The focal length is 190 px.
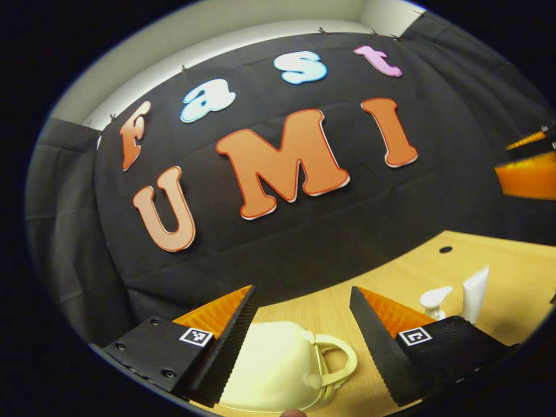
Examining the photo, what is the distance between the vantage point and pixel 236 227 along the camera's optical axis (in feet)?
2.110

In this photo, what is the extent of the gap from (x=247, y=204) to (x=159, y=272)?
585 mm

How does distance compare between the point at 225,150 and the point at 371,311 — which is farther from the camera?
the point at 225,150

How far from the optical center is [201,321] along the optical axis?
85mm

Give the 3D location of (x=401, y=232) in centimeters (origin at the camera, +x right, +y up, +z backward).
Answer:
(44.7, -9.9, -56.7)

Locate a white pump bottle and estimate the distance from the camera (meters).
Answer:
[435,302], 0.152 meters

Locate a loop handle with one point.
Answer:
[338,361]

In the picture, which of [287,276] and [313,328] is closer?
[313,328]

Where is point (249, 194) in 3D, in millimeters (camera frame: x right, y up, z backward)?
(-95, 53, -620)

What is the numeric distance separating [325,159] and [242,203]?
0.322 meters

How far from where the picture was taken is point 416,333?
5.1 cm

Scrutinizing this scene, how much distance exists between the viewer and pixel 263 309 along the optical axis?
0.667 m

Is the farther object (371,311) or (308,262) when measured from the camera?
(308,262)

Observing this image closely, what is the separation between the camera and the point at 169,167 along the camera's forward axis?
0.654 meters

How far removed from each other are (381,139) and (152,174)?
36.27 inches

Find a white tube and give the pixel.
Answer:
(476, 293)

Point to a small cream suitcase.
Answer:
(274, 366)

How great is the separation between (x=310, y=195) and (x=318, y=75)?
1.804ft

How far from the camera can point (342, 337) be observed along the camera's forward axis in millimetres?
350

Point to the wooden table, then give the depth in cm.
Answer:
(338, 302), 52.2 cm

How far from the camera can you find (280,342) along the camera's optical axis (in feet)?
0.920

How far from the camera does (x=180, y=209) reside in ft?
2.138
